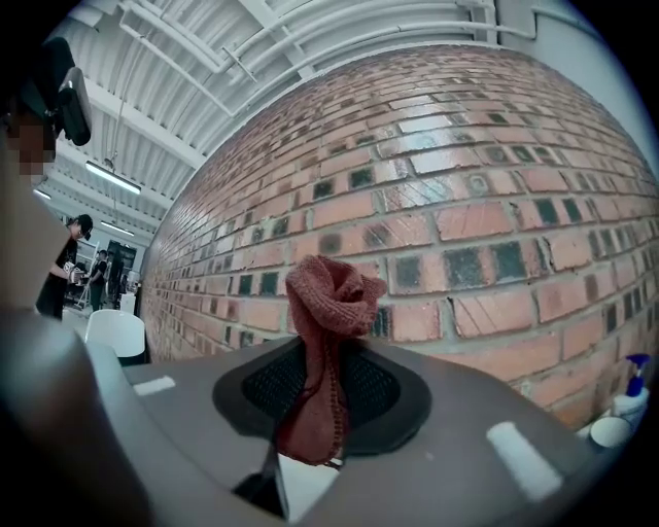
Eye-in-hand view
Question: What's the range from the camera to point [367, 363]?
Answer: Roughly 6.9 centimeters.

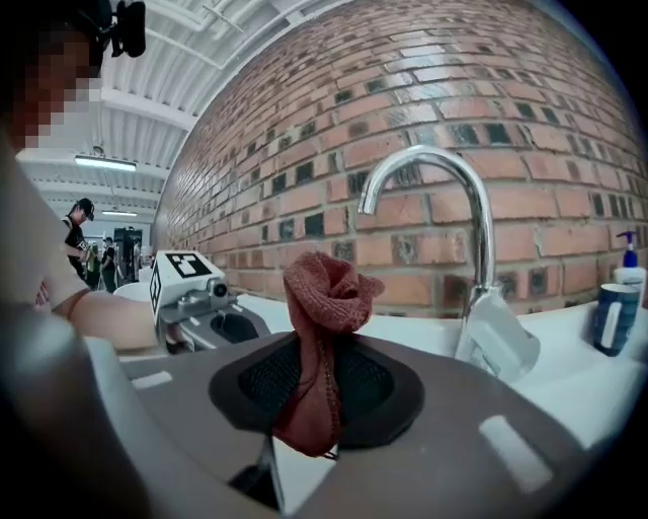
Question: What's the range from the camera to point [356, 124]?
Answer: Roughly 25.0 centimeters.

